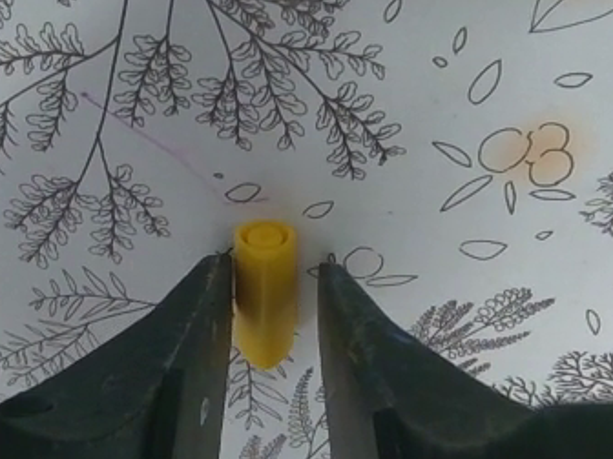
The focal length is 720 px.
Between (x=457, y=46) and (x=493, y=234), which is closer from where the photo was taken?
(x=457, y=46)

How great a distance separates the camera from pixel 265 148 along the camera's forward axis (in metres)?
0.135

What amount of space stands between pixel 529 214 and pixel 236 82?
62 millimetres

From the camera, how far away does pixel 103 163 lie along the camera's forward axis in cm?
13.8

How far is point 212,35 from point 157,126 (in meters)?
0.021

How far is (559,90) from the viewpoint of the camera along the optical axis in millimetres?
126

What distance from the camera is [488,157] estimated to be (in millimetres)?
134

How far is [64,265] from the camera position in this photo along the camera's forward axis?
6.05 inches

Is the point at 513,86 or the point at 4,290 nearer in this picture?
the point at 513,86

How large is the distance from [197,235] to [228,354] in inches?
1.09

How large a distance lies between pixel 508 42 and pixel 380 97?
2.4 cm

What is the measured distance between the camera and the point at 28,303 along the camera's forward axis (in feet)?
0.527

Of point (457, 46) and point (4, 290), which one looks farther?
point (4, 290)

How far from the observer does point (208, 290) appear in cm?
12.3

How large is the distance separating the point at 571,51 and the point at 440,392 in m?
0.070

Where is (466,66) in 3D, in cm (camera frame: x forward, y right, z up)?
(12.4, 2.8, 2.8)

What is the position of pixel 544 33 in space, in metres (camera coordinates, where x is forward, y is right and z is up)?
(0.120, 0.040, 0.033)

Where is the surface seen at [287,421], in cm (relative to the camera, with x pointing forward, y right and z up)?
(17.9, -0.5, -4.7)

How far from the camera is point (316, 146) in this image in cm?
13.4

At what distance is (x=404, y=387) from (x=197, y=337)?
3.3cm

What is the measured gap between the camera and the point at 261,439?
18.4 centimetres
